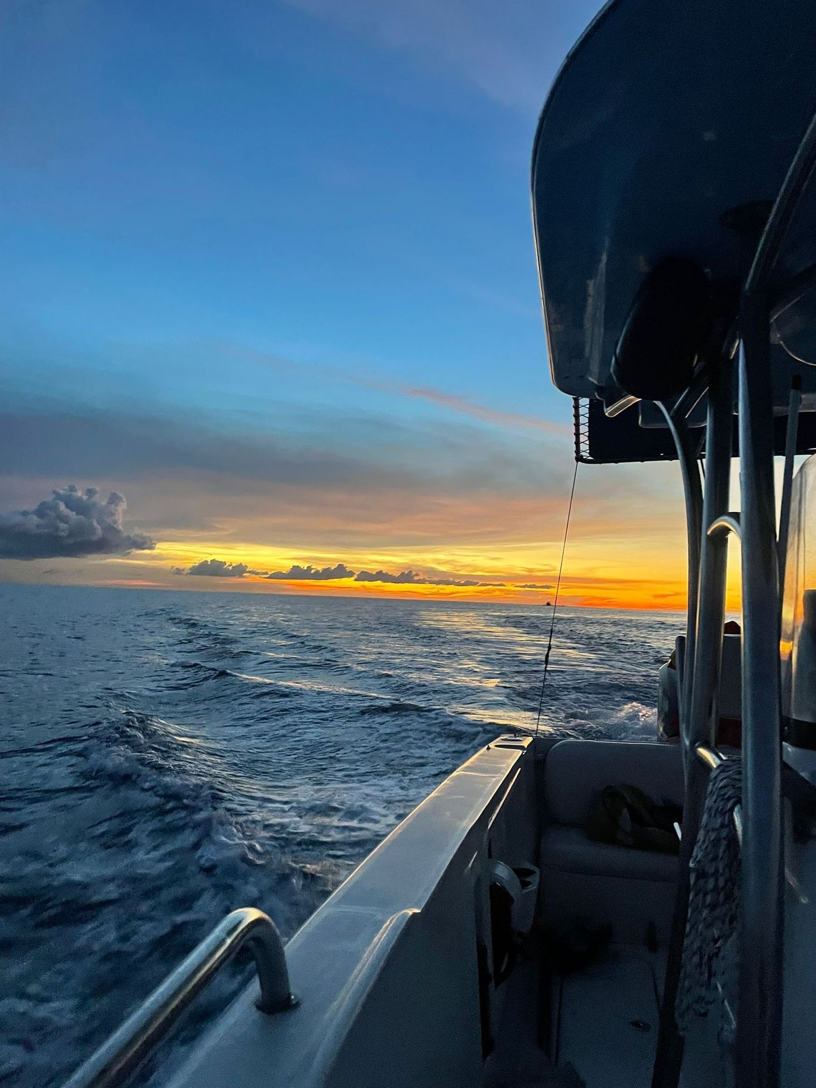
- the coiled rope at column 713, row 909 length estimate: 0.5m
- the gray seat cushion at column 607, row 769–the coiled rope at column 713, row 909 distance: 2.3m
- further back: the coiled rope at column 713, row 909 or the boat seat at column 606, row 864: the boat seat
